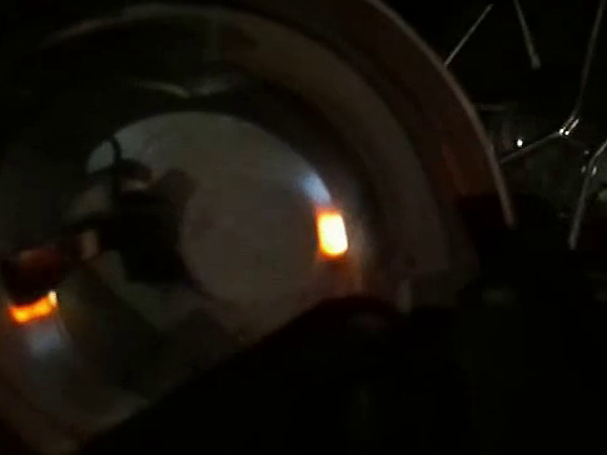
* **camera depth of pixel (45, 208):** 20.9 centimeters
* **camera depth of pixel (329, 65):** 19.6 centimeters
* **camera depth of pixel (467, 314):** 12.4 centimeters
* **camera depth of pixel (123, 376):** 21.0 centimeters
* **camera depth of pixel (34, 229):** 20.9 centimeters
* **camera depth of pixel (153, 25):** 19.6 centimeters
